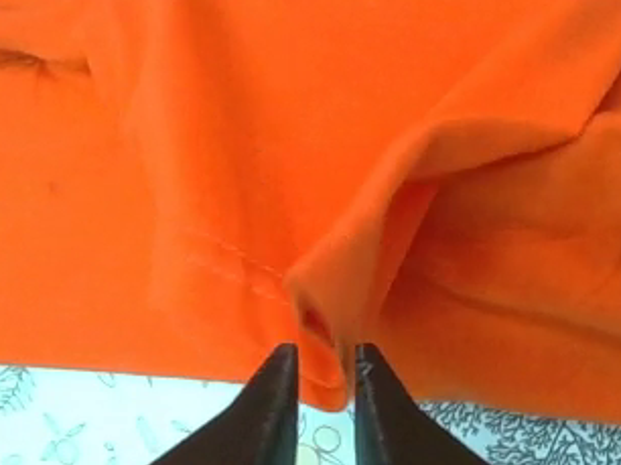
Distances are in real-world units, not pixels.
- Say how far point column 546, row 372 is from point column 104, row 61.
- 0.148m
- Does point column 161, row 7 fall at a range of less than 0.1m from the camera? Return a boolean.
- false
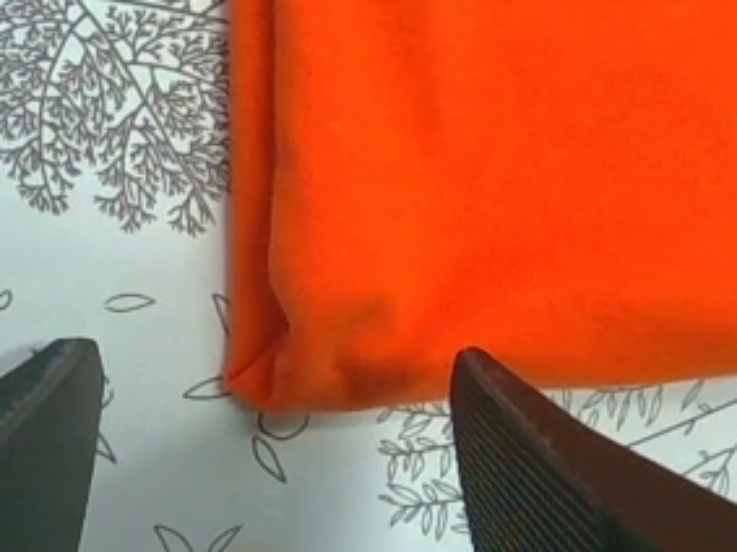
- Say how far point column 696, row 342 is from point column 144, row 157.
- 0.101m
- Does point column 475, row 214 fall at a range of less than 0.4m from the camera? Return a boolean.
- true
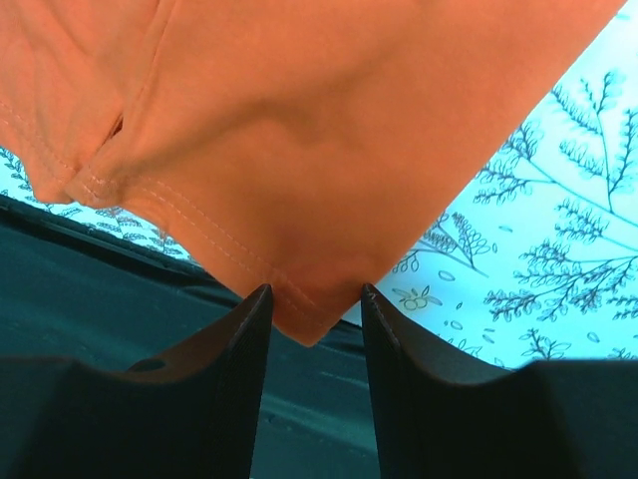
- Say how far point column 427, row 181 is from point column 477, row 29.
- 0.045m
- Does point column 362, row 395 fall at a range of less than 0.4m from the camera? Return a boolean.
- true
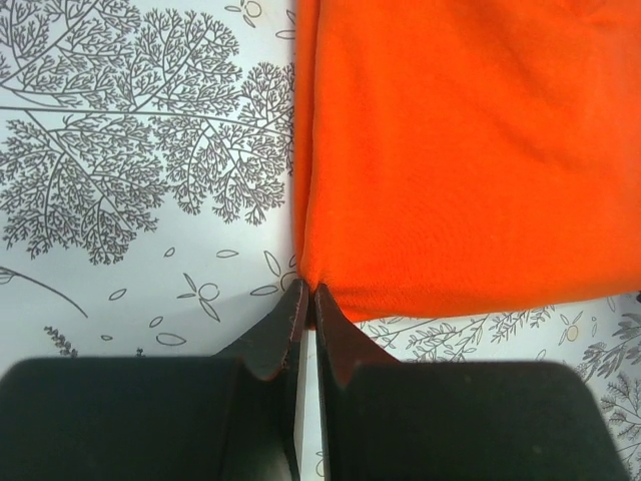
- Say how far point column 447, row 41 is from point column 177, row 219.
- 0.128m
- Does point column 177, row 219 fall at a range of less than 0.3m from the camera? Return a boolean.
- true
